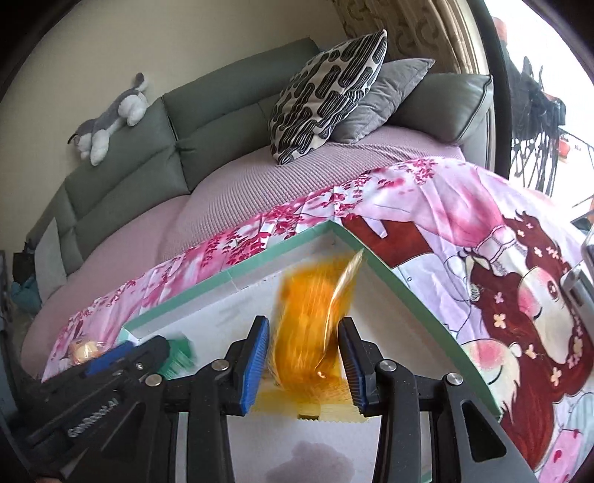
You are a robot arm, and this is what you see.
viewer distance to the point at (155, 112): 73.1 cm.
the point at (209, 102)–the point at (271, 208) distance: 80.0 cm.
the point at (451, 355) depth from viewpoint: 11.1 cm.
